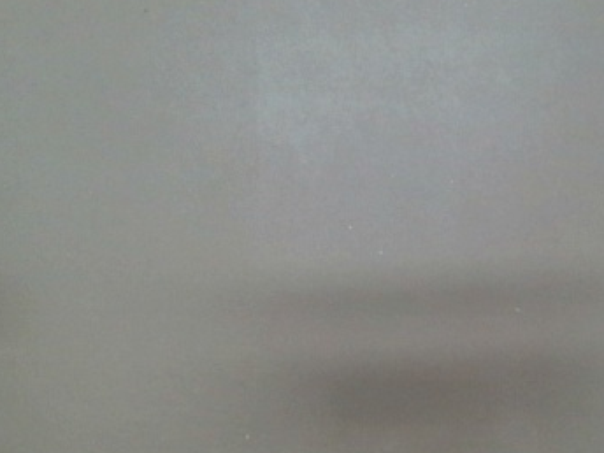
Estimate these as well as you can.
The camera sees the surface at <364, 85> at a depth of 54.9 cm.
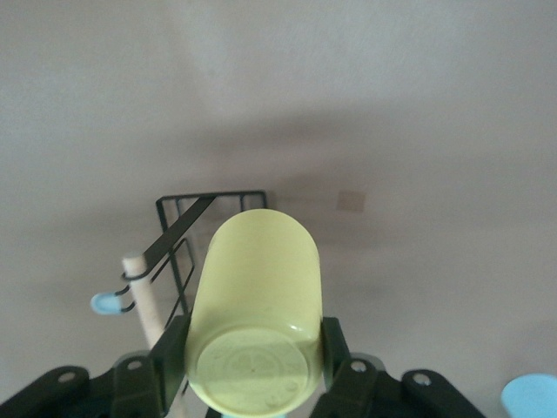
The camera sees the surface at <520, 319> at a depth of 40.2 cm.
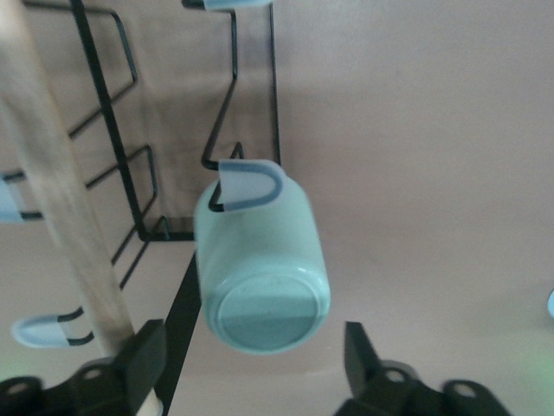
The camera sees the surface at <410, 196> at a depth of 29.2 cm.
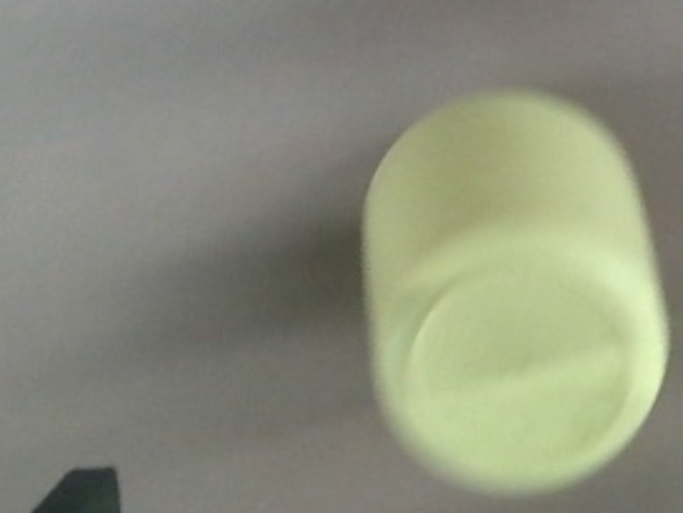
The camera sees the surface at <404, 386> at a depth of 18.8 cm.
